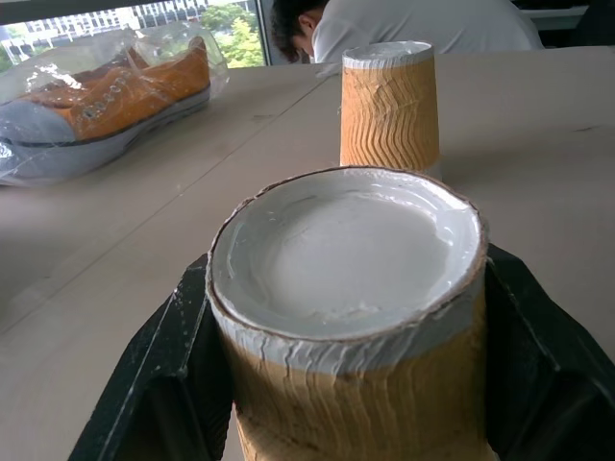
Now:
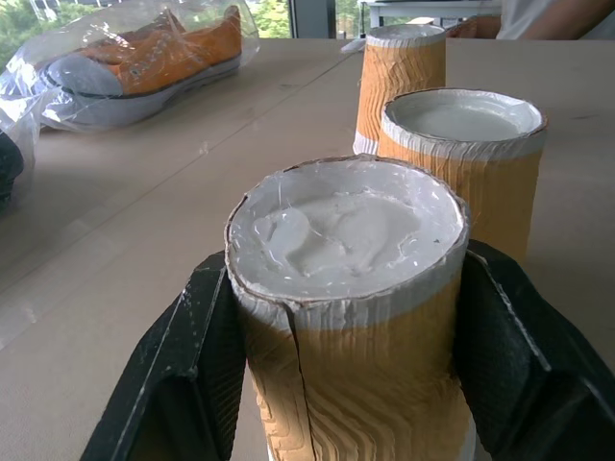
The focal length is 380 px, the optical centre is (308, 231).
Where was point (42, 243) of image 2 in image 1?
out of view
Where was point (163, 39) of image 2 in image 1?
[122, 77]
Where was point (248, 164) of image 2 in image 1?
[218, 213]
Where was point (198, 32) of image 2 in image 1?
[160, 66]
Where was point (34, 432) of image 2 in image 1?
out of view
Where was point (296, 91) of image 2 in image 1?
[270, 122]
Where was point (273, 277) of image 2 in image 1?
moved
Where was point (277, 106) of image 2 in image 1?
[250, 140]
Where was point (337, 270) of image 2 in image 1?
moved
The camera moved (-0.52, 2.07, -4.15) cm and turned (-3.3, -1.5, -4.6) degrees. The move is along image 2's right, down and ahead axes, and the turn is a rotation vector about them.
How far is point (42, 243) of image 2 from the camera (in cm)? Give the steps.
Same point in image 1: out of view, so can't triangulate
Depth by eye ≈ 23.0 cm
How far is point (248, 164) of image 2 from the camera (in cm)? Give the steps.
Same point in image 1: (218, 213)
Lens distortion: small
Corrected for the turn = (218, 213) rotated by (3.3, 1.5, 4.6) degrees = (231, 184)
Shift in y = 184 − 164 = 20 px
Pixels from centre = 184 − 231 = -47 px
Depth = (focal length × move down − pixels from centre × move ahead) ÷ shift = (380 × 2.07 − (-47) × (-4.15)) ÷ 20 = (786.6 − 195.05) ÷ 20 = 591.55 ÷ 20 = 29.6 cm
